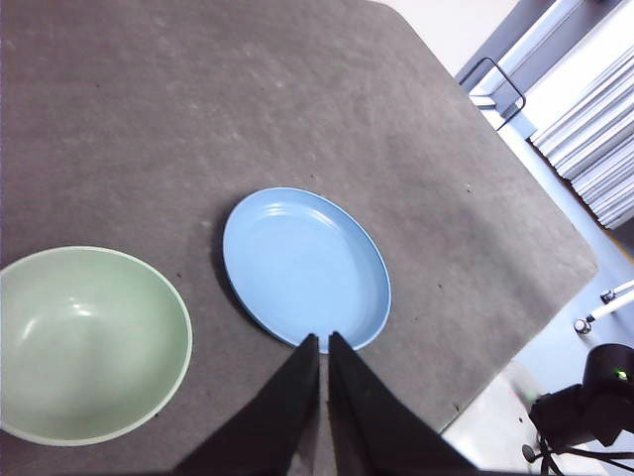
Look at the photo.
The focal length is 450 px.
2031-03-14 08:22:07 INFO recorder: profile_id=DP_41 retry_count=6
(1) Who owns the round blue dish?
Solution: The photo doesn't show who owns it, so I can't tell.
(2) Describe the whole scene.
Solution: A pale green dish and a light blue dish sit on a dark tabletop seen at a tilt. Dark gripper fingers reach in from the bottom of the view. Beyond the table's edge there is a pale floor, some metallic-looking items and a black object with a cable.
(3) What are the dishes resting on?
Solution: They are resting on a dark grey-brown surface with a rounded edge.
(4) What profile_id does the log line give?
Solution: The log line gives the profile_id as DP_41.
(5) For the log: distance between the bowl located at column 86, row 340 and the point at column 359, row 48?
Solution: approx. 77.0 cm
